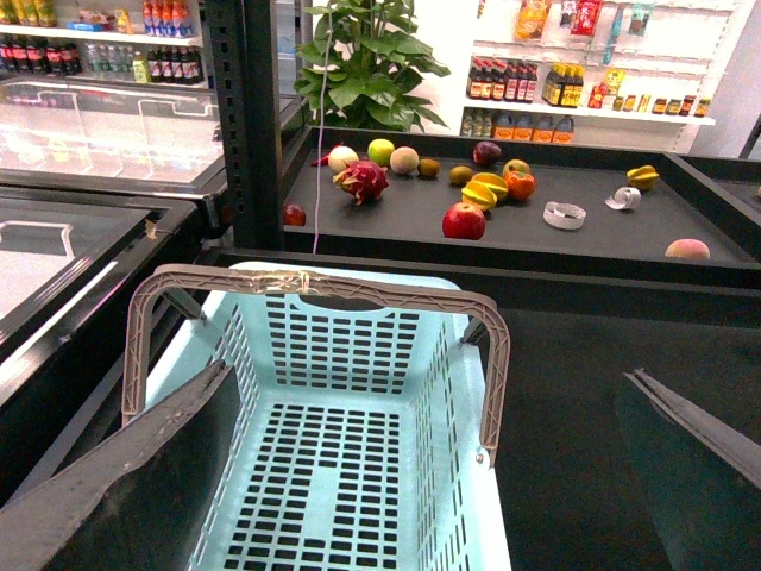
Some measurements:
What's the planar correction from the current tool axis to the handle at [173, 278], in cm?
16.6 left, 10.2 down
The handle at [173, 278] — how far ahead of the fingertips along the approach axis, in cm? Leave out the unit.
23.5
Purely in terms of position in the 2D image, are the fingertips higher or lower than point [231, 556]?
higher
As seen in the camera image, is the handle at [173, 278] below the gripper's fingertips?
no
